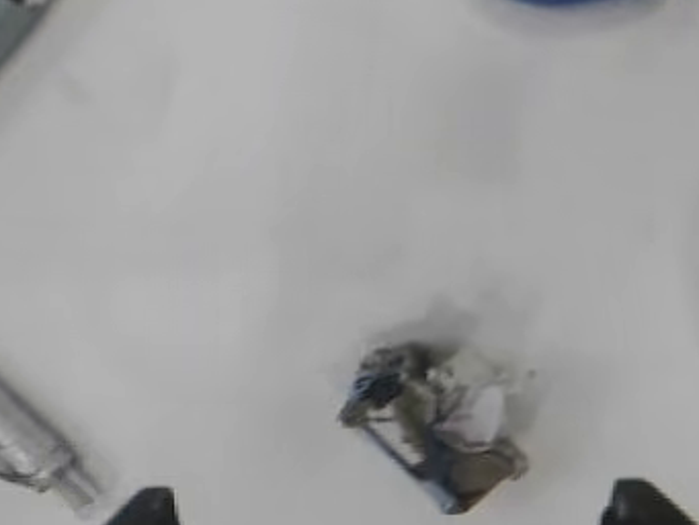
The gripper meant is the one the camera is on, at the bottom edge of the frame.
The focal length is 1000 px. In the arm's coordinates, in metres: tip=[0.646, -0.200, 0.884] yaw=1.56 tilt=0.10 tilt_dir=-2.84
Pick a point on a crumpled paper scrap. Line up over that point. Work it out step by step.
Crumpled paper scrap: at (437, 417)
Going straight down, the gripper lands at: (391, 277)
Offset right in the picture ≈ 0.009 m
Offset up in the picture ≈ -0.022 m
Picture right, in the arm's axes = (cos(yaw), sin(yaw)) = (cos(1.56), sin(1.56)) = (0.011, 1.000)
Picture up, in the arm's axes = (-sin(yaw), cos(yaw)) = (-1.000, 0.011)
Move = offset right · picture right + offset up · picture up = 0.009 · (0.011, 1.000) + (-0.022) · (-1.000, 0.011) = (0.022, 0.009) m
New position = tip + move = (0.646, -0.200) + (0.022, 0.009) = (0.668, -0.191) m
Length of the move = √(0.022² + 0.009²) = 0.024 m
Already lined up (within 0.02 m)? 0.024 ≥ 0.02, so no
